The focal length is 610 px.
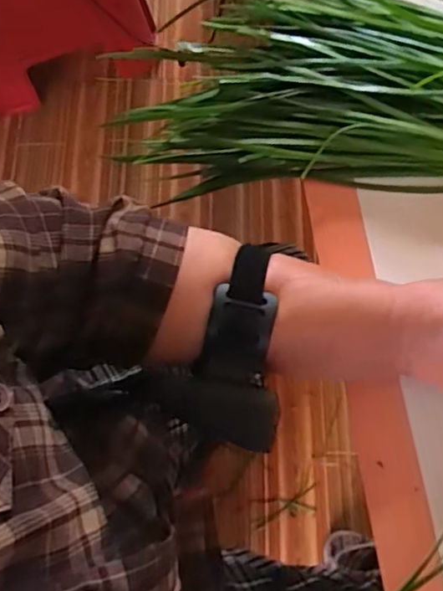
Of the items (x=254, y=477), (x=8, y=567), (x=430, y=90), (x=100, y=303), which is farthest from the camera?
(x=254, y=477)

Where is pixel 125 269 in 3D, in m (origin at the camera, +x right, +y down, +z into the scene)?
(-0.052, -0.015, 0.333)

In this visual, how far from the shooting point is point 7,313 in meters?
0.294

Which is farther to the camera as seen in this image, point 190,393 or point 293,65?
point 293,65

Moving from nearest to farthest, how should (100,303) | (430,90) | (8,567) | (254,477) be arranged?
1. (8,567)
2. (100,303)
3. (430,90)
4. (254,477)

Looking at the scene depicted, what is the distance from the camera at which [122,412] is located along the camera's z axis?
1.569 ft

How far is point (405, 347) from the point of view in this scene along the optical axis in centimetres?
33.7

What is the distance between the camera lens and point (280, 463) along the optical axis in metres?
1.036

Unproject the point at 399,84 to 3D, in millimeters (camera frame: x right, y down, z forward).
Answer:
(118, -139, 384)

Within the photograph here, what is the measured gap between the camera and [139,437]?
46.6 centimetres

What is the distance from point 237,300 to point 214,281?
0.017 metres

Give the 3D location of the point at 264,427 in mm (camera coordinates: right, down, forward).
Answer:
(24, 72, 347)

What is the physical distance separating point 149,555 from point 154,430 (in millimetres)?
204

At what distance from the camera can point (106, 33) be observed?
1.082 meters

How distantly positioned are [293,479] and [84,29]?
2.816 feet

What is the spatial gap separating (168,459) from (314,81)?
29.4 cm

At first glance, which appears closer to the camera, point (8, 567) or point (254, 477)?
point (8, 567)

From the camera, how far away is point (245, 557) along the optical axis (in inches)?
22.65

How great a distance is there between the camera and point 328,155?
396mm

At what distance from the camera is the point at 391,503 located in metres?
0.362

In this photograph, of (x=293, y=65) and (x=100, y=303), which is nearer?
(x=100, y=303)

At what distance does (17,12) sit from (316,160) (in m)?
0.831

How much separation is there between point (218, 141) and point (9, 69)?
865mm
